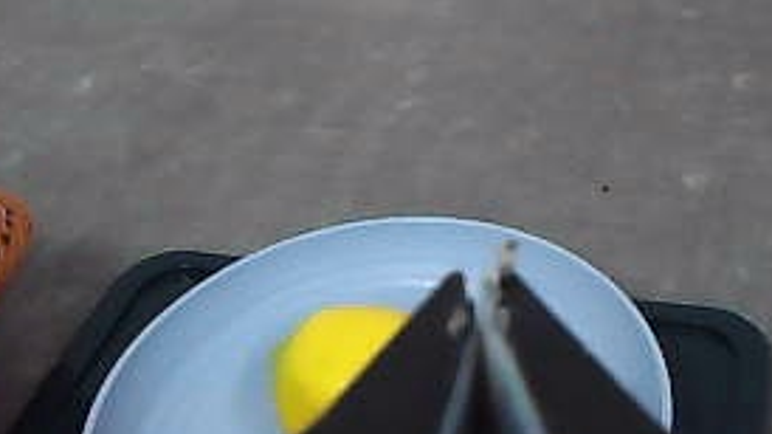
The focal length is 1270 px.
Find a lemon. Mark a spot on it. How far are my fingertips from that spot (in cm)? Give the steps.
Where the fingertips would meet: pixel (489, 365), depth ≈ 12.3 cm
Lemon: pixel (333, 345), depth ≈ 41.8 cm
Ahead = object depth - fingertip depth = 41.8 - 12.3 = 29.5 cm
Right of the fingertips ≈ -4.9 cm
Down from the fingertips ≈ 6.4 cm
Straight-line distance = √(ahead² + right² + down²) = √(29.5² + (-4.9)² + 6.4²) = 30.6 cm
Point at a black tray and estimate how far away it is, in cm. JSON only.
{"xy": [722, 362], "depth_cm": 47.3}
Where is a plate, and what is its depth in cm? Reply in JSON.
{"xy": [184, 424], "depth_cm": 45.7}
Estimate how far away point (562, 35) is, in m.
0.69
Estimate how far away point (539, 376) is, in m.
0.10
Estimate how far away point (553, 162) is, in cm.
59.8
